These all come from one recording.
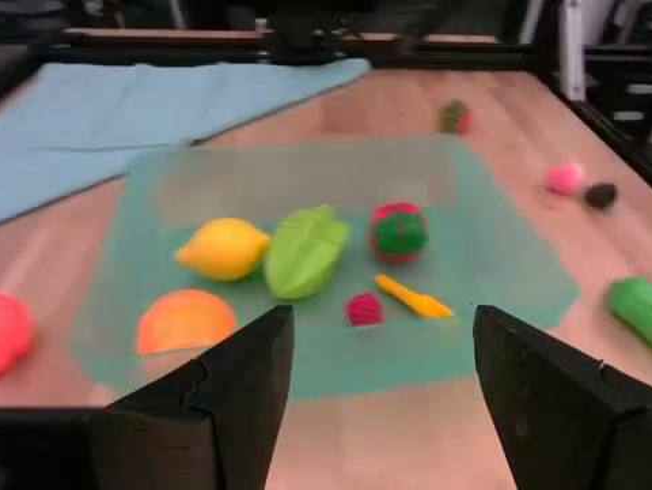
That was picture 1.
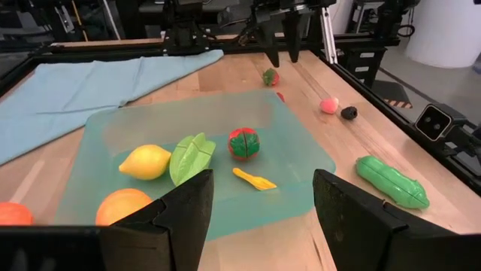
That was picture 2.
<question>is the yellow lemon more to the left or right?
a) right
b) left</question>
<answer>b) left</answer>
